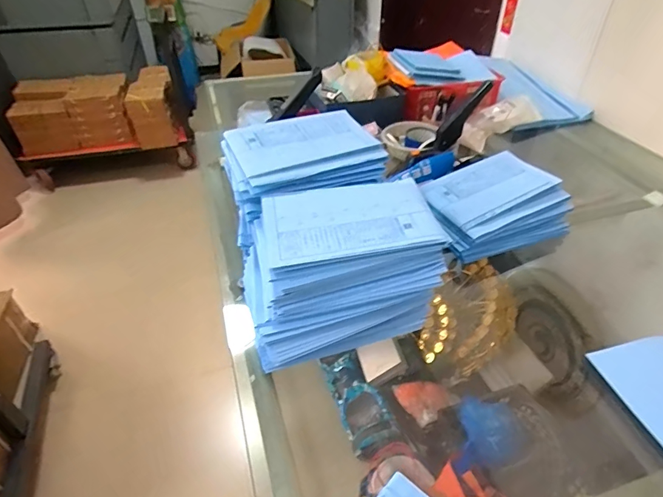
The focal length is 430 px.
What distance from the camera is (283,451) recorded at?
65.6cm

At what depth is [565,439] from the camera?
77.71 inches

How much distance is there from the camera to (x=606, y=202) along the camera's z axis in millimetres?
1218

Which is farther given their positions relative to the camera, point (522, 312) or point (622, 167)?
point (522, 312)

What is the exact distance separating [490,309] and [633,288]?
50.3 cm

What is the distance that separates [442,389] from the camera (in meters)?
1.615

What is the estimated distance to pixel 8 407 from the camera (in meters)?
1.366

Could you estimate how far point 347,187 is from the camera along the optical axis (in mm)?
867

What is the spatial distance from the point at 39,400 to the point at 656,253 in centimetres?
233.0

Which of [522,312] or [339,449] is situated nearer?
[339,449]

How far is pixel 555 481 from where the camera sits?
1.227 m

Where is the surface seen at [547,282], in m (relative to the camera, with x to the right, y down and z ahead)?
(1.023, 0.162, 2.003)

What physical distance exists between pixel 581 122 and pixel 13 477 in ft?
7.386

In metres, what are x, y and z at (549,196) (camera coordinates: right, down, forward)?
(0.504, -0.120, 0.985)

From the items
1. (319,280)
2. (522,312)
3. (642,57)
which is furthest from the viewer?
(522,312)

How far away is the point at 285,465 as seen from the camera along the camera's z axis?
2.102 feet

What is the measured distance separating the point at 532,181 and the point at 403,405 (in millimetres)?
895

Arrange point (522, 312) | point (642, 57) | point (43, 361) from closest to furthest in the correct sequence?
1. point (642, 57)
2. point (43, 361)
3. point (522, 312)

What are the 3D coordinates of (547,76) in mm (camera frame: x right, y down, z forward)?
(980, -774, 1955)

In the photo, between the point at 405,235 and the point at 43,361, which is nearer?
the point at 405,235

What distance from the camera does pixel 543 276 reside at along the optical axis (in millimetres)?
2001

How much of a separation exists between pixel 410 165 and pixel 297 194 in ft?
1.541

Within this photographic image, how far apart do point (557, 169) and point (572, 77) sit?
53.4 centimetres
